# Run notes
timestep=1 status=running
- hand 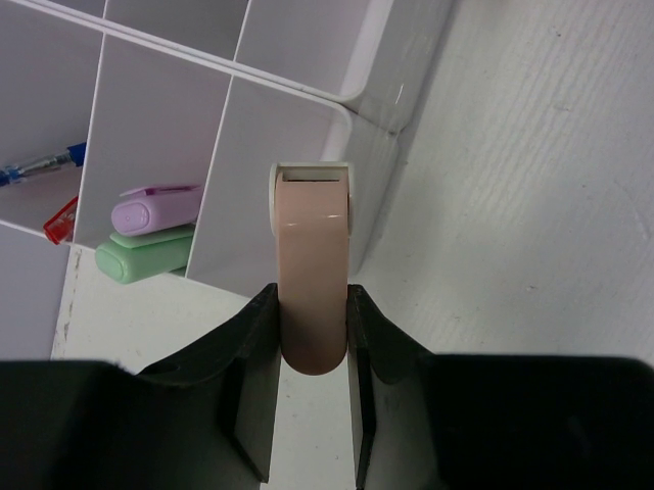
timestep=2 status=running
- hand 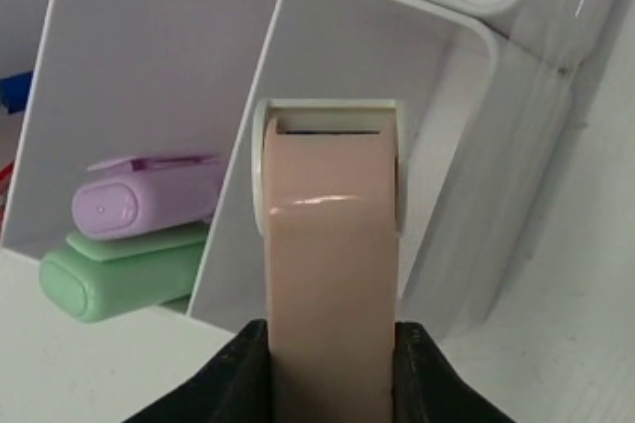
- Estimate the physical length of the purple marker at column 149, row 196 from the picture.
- 1.4 in
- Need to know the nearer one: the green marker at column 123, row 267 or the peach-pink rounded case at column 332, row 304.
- the peach-pink rounded case
